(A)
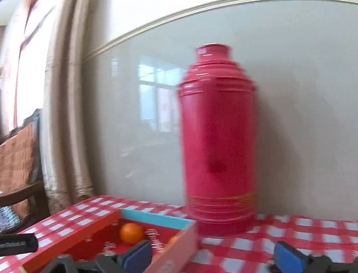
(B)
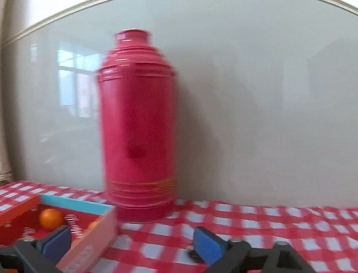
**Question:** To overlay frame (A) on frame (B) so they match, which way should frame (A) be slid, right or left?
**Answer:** left

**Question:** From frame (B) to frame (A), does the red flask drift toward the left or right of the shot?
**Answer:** right

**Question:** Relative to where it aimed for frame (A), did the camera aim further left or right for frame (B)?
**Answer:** right

